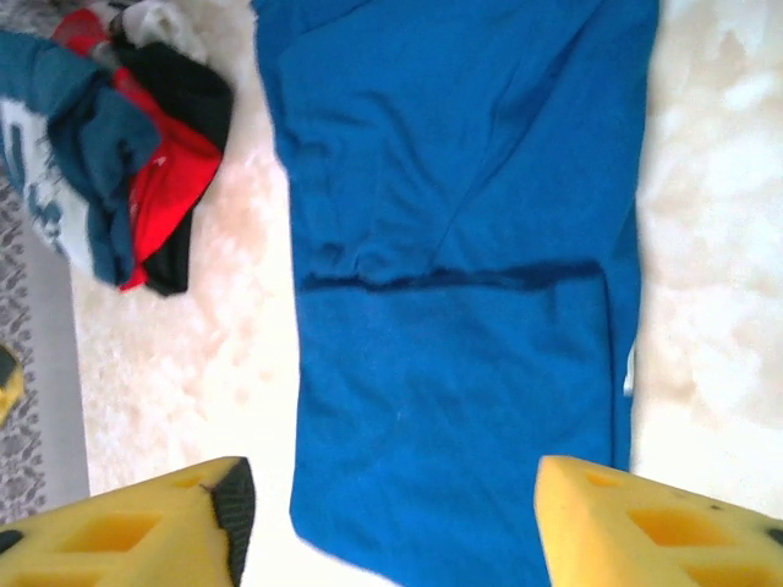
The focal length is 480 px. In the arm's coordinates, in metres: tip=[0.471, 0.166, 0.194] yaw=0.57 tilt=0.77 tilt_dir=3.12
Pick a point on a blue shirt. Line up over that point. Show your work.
Blue shirt: at (453, 306)
Spot straight below the gripper: (617, 359)
Offset right in the picture ≈ -0.089 m
Offset up in the picture ≈ 0.021 m
Picture right, in the arm's axes = (cos(yaw), sin(yaw)) = (cos(0.57), sin(0.57)) = (0.842, 0.540)
Picture up, in the arm's axes = (-sin(yaw), cos(yaw)) = (-0.540, 0.842)
Move = offset right · picture right + offset up · picture up = -0.089 · (0.842, 0.540) + 0.021 · (-0.540, 0.842) = (-0.086, -0.030) m
Target = tip + move = (0.471, 0.166) + (-0.086, -0.030) = (0.385, 0.136) m
Distance to move = √((-0.086)² + (-0.030)²) = 0.091 m
Lined up already (within 0.02 m)? 0.091 ≥ 0.02, so no
